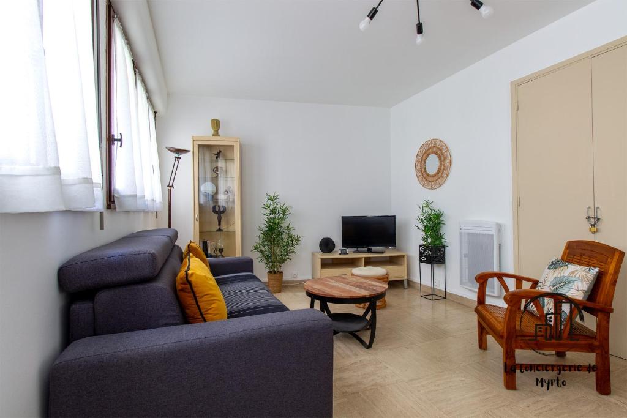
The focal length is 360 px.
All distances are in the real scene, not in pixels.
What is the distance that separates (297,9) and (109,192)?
1.96 metres

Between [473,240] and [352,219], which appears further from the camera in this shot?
[352,219]

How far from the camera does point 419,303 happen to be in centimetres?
418

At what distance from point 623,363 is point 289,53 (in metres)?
3.79

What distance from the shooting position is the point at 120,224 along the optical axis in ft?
8.37

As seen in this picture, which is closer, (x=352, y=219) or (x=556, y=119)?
(x=556, y=119)

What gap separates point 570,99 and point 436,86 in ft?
6.06

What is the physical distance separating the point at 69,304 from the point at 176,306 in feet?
1.51

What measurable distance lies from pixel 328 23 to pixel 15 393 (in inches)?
121

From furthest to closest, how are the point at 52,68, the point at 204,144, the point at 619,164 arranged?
the point at 204,144 → the point at 619,164 → the point at 52,68

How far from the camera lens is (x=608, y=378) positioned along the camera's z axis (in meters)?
2.09

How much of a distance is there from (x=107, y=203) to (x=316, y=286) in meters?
1.70

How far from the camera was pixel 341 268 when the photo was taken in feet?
16.1

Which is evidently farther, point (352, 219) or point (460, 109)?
point (352, 219)

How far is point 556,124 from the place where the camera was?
3.04 meters

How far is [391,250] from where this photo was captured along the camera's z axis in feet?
17.1

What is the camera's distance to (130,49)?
281 cm

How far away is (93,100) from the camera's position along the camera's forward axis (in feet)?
5.81

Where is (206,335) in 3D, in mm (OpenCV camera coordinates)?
(-405, 478, 1348)

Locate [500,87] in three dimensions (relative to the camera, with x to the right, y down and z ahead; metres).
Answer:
(1.92, -1.24, 3.64)

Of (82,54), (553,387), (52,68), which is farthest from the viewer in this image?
(553,387)

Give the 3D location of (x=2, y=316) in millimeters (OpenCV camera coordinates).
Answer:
(-871, 300, 995)

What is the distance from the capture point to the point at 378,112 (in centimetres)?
562
